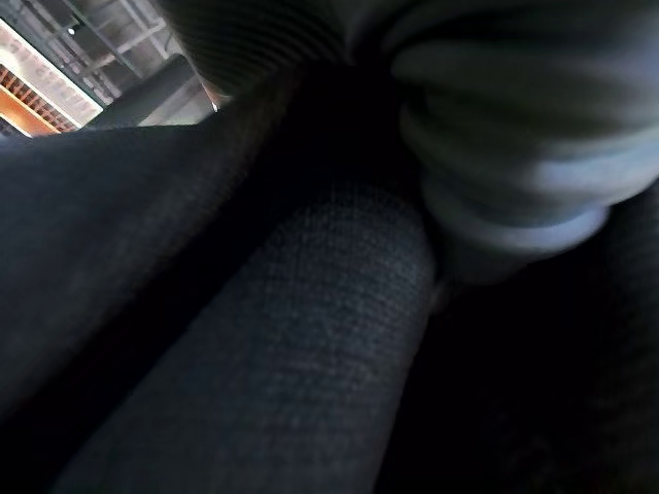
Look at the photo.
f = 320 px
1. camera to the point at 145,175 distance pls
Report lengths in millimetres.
roughly 58 millimetres
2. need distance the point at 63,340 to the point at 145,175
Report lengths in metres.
roughly 0.035 metres
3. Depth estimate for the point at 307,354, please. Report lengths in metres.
roughly 0.046 metres
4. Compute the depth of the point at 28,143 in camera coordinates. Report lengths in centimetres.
roughly 7.0 centimetres
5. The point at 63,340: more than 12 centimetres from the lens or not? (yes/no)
no
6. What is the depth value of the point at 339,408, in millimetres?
roughly 47 millimetres
